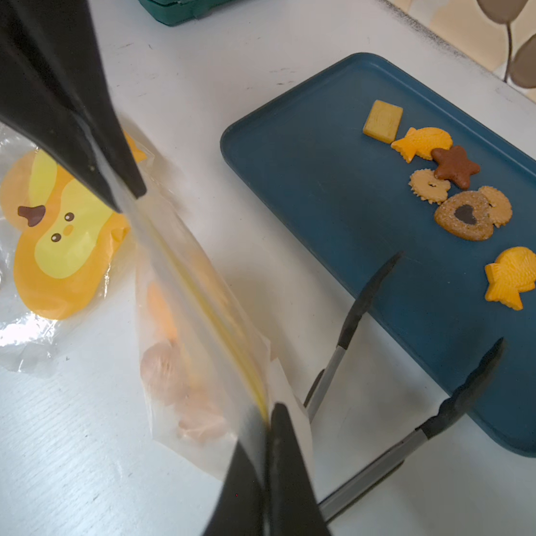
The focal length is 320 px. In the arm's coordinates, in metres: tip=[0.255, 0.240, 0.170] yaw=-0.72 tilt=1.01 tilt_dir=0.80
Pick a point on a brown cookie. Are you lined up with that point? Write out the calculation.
Brown cookie: pixel (461, 215)
Going straight down, the gripper lands at: (246, 442)
Error right in the picture: about 0.205 m
Error up in the picture: about 0.183 m
Picture right, in the arm's axes = (cos(yaw), sin(yaw)) = (cos(-0.72), sin(-0.72)) = (0.752, -0.659)
Picture up, in the arm's axes = (-sin(yaw), cos(yaw)) = (0.659, 0.752)
Move = error right * picture right + error up * picture up = 0.205 * (0.752, -0.659) + 0.183 * (0.659, 0.752) = (0.275, 0.003) m
Target = tip + move = (0.255, 0.240) + (0.275, 0.003) = (0.530, 0.243) m
Length of the move = sqrt(0.275^2 + 0.003^2) = 0.275 m
Lined up (within 0.02 m)? 0.275 >= 0.02, so no
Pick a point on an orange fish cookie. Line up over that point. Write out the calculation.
Orange fish cookie: pixel (515, 269)
Going straight down, the gripper lands at: (246, 442)
Error right in the picture: about 0.239 m
Error up in the picture: about 0.129 m
Picture right, in the arm's axes = (cos(yaw), sin(yaw)) = (cos(-0.72), sin(-0.72)) = (0.752, -0.659)
Picture up, in the arm's axes = (-sin(yaw), cos(yaw)) = (0.659, 0.752)
Move = error right * picture right + error up * picture up = 0.239 * (0.752, -0.659) + 0.129 * (0.659, 0.752) = (0.265, -0.060) m
Target = tip + move = (0.255, 0.240) + (0.265, -0.060) = (0.520, 0.180) m
Length of the move = sqrt(0.265^2 + (-0.060)^2) = 0.272 m
Already lined up (within 0.02 m)? 0.272 >= 0.02, so no
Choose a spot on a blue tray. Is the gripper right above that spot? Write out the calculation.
Blue tray: pixel (329, 179)
Going straight down, the gripper lands at: (246, 442)
Error right in the picture: about 0.080 m
Error up in the picture: about 0.226 m
Picture right, in the arm's axes = (cos(yaw), sin(yaw)) = (cos(-0.72), sin(-0.72)) = (0.752, -0.659)
Picture up, in the arm's axes = (-sin(yaw), cos(yaw)) = (0.659, 0.752)
Move = error right * picture right + error up * picture up = 0.080 * (0.752, -0.659) + 0.226 * (0.659, 0.752) = (0.209, 0.117) m
Target = tip + move = (0.255, 0.240) + (0.209, 0.117) = (0.464, 0.357) m
Length of the move = sqrt(0.209^2 + 0.117^2) = 0.240 m
Lined up (within 0.02 m)? 0.240 >= 0.02, so no
